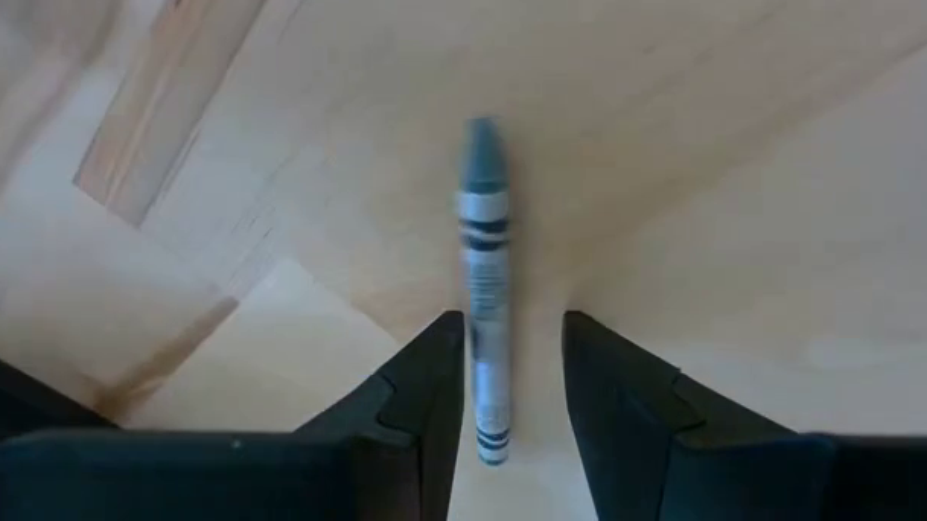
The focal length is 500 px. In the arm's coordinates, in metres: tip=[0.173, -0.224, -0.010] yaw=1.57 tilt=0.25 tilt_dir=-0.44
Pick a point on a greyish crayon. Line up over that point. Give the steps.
Greyish crayon: pixel (481, 198)
Going straight down, the gripper lands at: (519, 325)
Error right in the picture ≈ -0.009 m
Error up in the picture ≈ 0.034 m
Picture right, in the arm's axes = (cos(yaw), sin(yaw)) = (cos(1.57), sin(1.57)) = (0.001, 1.000)
Picture up, in the arm's axes = (-sin(yaw), cos(yaw)) = (-1.000, 0.001)
Move = error right × picture right + error up × picture up = -0.009 × (0.001, 1.000) + 0.034 × (-1.000, 0.001) = (-0.034, -0.009) m
New position = tip + move = (0.173, -0.224) + (-0.034, -0.009) = (0.139, -0.233) m
Distance to move = √((-0.034)² + (-0.009)²) = 0.035 m
Lined up before moving (within 0.02 m)? 0.035 ≥ 0.02, so no
